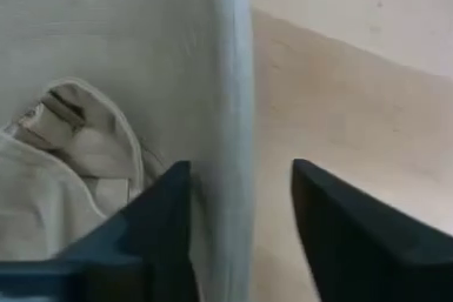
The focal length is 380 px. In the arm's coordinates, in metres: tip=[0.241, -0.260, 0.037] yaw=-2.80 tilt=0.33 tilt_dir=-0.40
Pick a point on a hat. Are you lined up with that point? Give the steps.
Hat: at (26, 46)
Going straight down, the gripper lands at: (265, 150)
Gap right in the picture ~ -0.100 m
Gap up in the picture ~ 0.041 m
Picture right, in the arm's axes = (cos(yaw), sin(yaw)) = (cos(-2.80), sin(-2.80)) = (-0.942, -0.335)
Picture up, in the arm's axes = (-sin(yaw), cos(yaw)) = (0.335, -0.942)
Move = gap right * picture right + gap up * picture up = -0.100 * (-0.942, -0.335) + 0.041 * (0.335, -0.942) = (0.108, -0.005) m
Target = tip + move = (0.241, -0.260) + (0.108, -0.005) = (0.349, -0.265) m
Distance to move = sqrt(0.108**2 + (-0.005)**2) = 0.108 m
Lined up (within 0.02 m)? 0.108 >= 0.02, so no
